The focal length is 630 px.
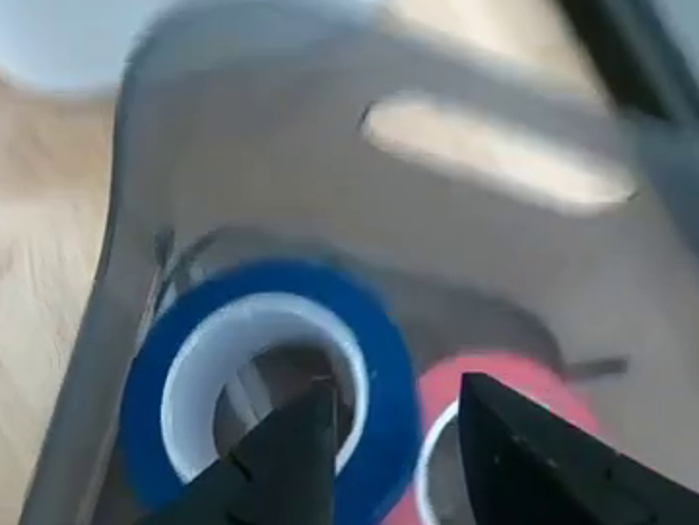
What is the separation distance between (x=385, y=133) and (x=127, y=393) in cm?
10.9

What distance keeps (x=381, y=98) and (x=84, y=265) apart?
100 mm

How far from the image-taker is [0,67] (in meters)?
0.163

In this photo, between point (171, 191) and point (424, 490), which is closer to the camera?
point (424, 490)

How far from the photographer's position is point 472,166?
200mm

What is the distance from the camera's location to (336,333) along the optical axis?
0.125 meters

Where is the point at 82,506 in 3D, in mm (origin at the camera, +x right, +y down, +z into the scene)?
(-62, 57, 142)

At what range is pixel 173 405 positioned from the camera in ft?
0.408

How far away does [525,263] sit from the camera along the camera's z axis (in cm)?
19.5

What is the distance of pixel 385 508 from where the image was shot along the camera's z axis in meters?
0.115

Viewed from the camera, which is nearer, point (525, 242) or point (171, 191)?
point (171, 191)

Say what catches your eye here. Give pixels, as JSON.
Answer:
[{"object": "blue tape roll", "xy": [265, 395]}]

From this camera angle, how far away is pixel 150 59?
0.177 metres

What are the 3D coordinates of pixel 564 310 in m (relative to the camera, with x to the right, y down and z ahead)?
(0.066, 0.015, 0.195)

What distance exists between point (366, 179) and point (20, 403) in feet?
0.357

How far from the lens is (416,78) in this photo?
20.2cm

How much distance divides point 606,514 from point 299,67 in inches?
6.27

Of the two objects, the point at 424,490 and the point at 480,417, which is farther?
the point at 424,490
